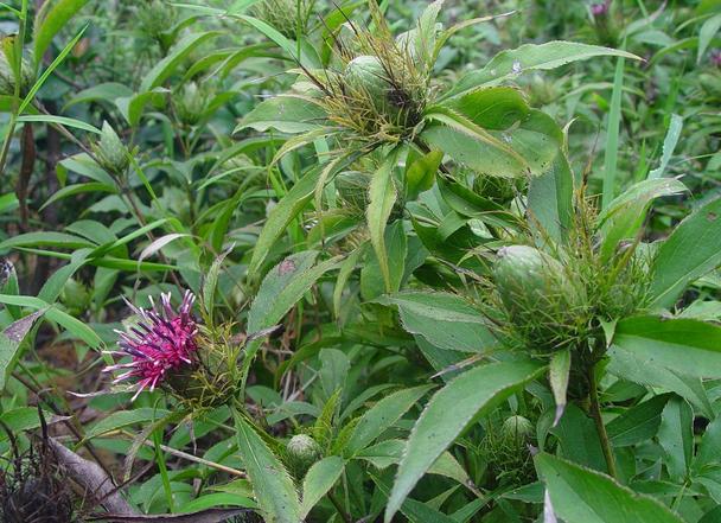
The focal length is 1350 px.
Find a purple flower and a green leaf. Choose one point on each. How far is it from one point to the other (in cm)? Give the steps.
Purple flower: pixel (157, 343), depth ≈ 40.6 cm
Green leaf: pixel (529, 63), depth ≈ 39.2 cm
Difference across the image ≈ 13.8 cm
Depth difference = 40.6 - 39.2 = 1.4 cm
Straight-line distance = sqrt(difference across the image^2 + depth difference^2) = sqrt(13.8^2 + 1.4^2) = 13.9 cm
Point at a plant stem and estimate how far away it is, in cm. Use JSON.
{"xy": [600, 423], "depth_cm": 37.3}
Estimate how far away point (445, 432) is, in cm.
32.0
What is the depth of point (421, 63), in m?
0.401
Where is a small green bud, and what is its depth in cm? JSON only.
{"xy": [112, 151], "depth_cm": 56.4}
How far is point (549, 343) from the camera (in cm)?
35.0
